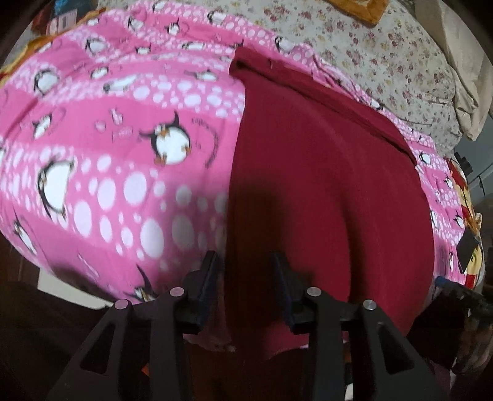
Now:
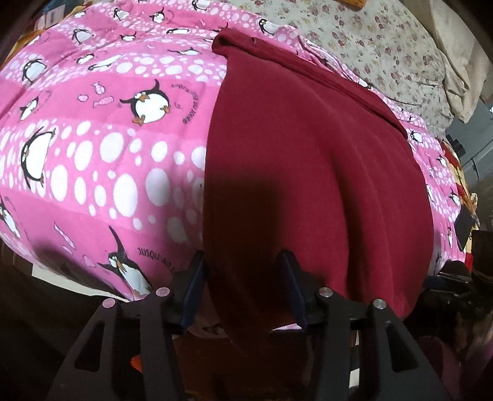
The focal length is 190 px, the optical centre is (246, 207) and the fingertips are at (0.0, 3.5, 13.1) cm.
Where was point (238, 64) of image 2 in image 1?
[256, 93]
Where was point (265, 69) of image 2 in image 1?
[282, 98]
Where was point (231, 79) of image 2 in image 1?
[250, 111]
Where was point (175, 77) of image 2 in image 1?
[194, 110]
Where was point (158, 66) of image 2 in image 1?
[176, 94]
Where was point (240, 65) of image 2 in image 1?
[258, 94]
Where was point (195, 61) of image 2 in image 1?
[213, 89]
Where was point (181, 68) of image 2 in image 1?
[200, 99]
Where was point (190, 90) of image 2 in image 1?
[210, 127]
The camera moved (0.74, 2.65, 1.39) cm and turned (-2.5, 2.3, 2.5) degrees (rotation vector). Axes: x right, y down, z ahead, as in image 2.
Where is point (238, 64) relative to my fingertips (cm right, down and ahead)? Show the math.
Match in image 1: (256, 93)
Lens distortion: too large to triangulate
Depth by eye ≈ 17.5 cm
Right of the camera ≈ -0.9 cm
Down from the camera ≈ -16.4 cm
Offset = (right, down, depth) - fingertips = (-0.9, -16.4, 17.5) - (0.0, 3.5, 13.1) = (-0.9, -19.9, 4.4) cm
Between the fingers? no
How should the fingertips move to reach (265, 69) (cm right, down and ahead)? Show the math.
Match in image 1: (282, 98)
Lens distortion: too large to triangulate
Depth by eye ≈ 17.8 cm
Right of the camera ≈ 2.2 cm
Down from the camera ≈ -16.0 cm
Offset = (right, down, depth) - fingertips = (2.2, -16.0, 17.8) - (0.0, 3.5, 13.1) = (2.2, -19.5, 4.7) cm
Between the fingers? no
